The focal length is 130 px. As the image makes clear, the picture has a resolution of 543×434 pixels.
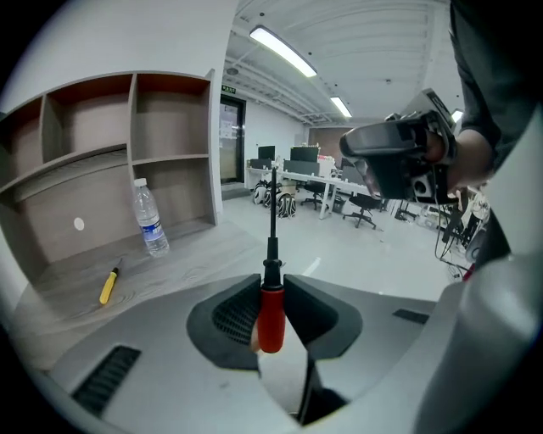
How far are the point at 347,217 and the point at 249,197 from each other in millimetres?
2306

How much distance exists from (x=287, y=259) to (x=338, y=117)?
4.914 meters

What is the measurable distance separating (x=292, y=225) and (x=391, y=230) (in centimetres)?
209.3

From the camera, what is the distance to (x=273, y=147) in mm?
2779

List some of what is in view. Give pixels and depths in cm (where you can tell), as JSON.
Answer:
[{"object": "water bottle", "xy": [150, 219]}, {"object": "screwdriver", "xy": [270, 311], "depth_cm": 9.8}]

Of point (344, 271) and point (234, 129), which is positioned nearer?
point (344, 271)

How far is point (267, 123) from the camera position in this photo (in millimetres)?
3325

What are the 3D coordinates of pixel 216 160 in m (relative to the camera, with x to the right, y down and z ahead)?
(-0.250, -0.246, 0.521)

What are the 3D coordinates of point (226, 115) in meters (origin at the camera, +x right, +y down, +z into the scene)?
(-1.120, -2.462, 2.580)

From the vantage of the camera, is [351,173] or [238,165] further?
[238,165]

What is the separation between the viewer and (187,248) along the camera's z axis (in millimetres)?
346

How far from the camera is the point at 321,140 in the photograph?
171.93 inches

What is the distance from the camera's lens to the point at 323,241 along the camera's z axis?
65.28 inches

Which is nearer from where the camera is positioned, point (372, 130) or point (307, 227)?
point (372, 130)

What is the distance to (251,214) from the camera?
2.274 metres

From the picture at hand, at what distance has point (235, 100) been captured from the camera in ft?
8.189

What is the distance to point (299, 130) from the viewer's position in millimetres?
4273

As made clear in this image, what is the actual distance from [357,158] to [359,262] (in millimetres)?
1613
